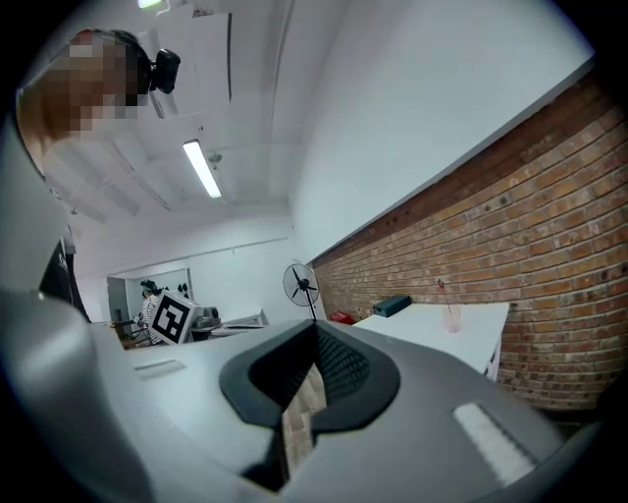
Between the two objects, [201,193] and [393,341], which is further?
[201,193]

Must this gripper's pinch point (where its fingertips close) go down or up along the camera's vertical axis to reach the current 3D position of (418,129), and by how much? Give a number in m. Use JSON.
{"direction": "up", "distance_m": 0.637}

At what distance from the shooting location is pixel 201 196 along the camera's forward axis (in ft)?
9.106

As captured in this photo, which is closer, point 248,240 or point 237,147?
point 237,147

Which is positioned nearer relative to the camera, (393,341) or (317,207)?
(393,341)

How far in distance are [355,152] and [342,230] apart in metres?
0.698

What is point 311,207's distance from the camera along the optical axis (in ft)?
6.912

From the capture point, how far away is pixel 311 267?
3253mm

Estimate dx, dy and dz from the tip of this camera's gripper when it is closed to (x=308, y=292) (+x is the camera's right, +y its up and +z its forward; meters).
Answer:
(-0.125, -0.703, 2.452)

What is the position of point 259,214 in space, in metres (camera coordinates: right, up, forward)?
(-1.308, 0.810, 3.256)

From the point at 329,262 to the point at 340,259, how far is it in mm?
407

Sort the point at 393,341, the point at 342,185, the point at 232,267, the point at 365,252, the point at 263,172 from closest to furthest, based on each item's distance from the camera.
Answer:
the point at 393,341 → the point at 342,185 → the point at 365,252 → the point at 263,172 → the point at 232,267

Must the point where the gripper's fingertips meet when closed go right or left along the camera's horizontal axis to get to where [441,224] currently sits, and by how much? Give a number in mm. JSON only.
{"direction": "right", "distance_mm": 695}

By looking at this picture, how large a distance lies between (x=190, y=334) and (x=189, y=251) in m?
3.592

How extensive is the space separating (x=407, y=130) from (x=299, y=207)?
2239 millimetres

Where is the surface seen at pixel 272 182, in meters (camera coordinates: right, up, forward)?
(-0.883, 1.360, 2.774)

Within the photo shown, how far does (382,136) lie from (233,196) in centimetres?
313.3

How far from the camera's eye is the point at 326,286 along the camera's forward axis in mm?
2609

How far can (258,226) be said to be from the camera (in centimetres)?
319.5

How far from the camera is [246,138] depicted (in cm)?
169.0

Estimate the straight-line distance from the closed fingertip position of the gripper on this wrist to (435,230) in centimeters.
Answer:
92.8

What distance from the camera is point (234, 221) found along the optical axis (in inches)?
120.53

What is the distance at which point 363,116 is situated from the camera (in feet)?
2.585

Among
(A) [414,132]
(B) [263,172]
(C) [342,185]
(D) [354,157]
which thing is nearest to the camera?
(A) [414,132]

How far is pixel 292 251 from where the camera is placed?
328.3cm

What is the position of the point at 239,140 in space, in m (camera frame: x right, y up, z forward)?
(-1.090, 1.556, 1.704)

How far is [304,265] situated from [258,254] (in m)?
1.027
